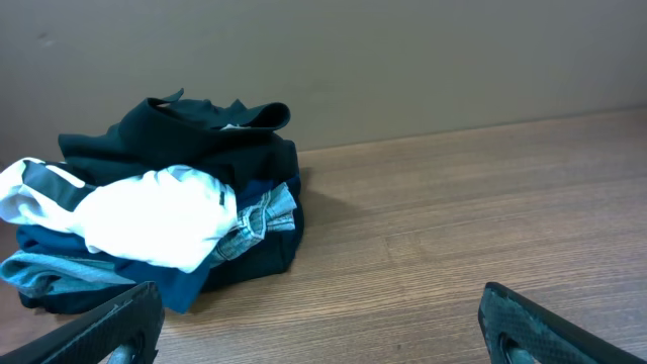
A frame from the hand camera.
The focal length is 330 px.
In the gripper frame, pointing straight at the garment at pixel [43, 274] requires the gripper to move down.
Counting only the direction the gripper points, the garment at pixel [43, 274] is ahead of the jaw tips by 16.6 centimeters.
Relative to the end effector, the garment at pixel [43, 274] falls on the left.
